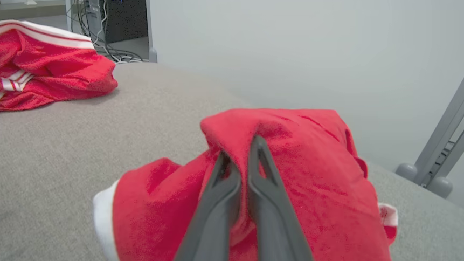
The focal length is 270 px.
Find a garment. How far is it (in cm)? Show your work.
Location: (50, 69)
Opposite edges: (35, 24), (42, 105)
Span in the image = √((42 - 35)² + (105 - 24)²) = 81 px
Physical span ≈ 11.4 cm
Depth = focal length × physical span / span in the image = 270 × 11.4 / 81 = 38.0 cm
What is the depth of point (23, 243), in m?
0.211
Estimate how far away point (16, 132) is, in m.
0.328
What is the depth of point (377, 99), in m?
0.592
